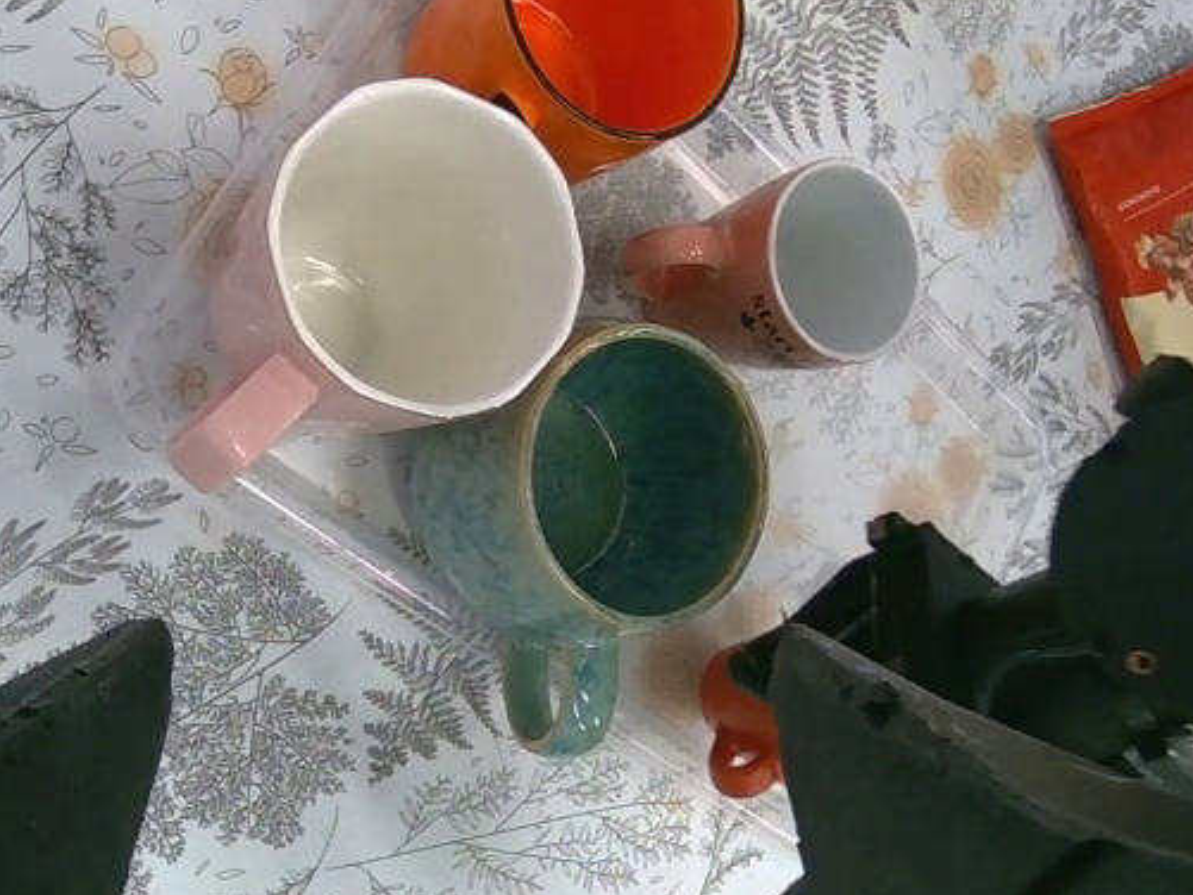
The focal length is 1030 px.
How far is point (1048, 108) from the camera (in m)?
0.528
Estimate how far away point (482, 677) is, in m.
0.381
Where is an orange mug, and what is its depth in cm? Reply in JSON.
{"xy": [575, 24], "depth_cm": 38.1}
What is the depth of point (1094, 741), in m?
0.250
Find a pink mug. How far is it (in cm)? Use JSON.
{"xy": [765, 303], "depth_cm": 33.2}
